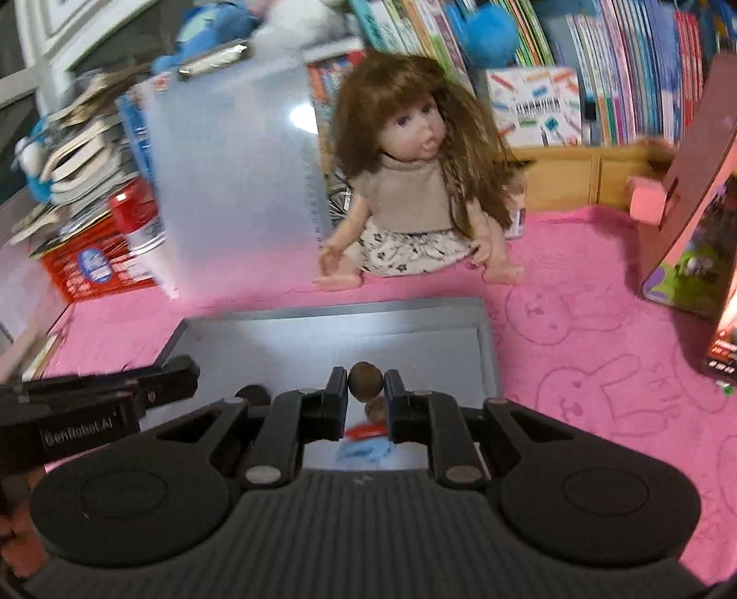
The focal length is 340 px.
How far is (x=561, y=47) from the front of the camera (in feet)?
0.951

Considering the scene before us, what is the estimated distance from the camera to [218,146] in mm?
359

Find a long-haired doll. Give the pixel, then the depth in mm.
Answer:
[406,184], 324 mm

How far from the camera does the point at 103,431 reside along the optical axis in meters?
0.099

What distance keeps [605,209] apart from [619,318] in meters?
0.189

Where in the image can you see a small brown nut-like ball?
[365,378]

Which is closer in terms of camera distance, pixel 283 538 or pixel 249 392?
pixel 283 538

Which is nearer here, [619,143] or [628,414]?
[628,414]

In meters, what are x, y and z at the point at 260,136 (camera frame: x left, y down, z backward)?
(0.120, -0.181, -0.354)

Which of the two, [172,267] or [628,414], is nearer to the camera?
[628,414]

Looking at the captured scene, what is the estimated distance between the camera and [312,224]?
0.375m

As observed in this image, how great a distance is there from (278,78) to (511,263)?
0.325 metres

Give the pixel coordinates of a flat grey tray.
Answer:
(323, 332)

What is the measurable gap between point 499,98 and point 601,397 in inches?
12.63

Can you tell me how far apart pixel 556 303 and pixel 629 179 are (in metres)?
0.150

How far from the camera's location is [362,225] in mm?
371

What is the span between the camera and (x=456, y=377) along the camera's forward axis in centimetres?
24.5

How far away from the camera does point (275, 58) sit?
32.1cm

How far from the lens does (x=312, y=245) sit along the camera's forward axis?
379 mm

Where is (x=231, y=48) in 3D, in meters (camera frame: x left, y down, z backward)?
(0.158, -0.292, -0.308)
